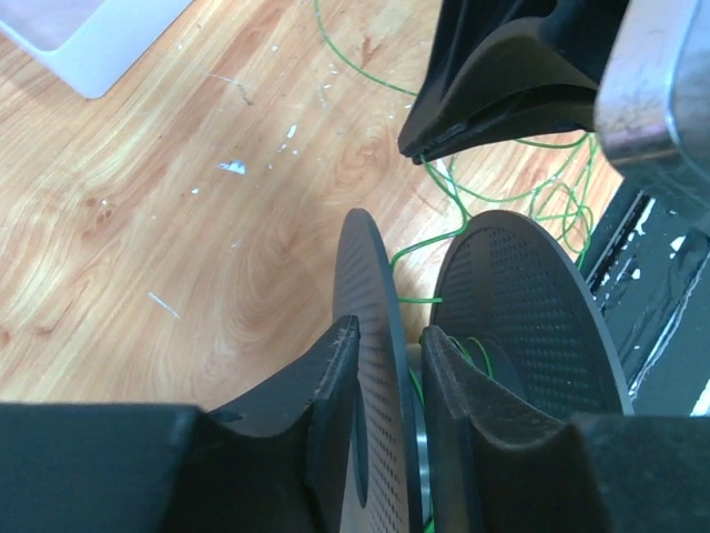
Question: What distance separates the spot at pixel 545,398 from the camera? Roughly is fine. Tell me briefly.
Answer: Looks like 17 centimetres.

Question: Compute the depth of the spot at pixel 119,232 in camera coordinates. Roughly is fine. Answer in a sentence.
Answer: It's about 29 centimetres away.

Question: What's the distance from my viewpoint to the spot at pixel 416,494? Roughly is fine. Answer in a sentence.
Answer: The spot at pixel 416,494 sits about 11 centimetres away.

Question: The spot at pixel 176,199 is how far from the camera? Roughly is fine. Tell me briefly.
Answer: Roughly 30 centimetres.

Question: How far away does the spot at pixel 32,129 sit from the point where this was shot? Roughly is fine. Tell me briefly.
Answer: Estimated at 29 centimetres.

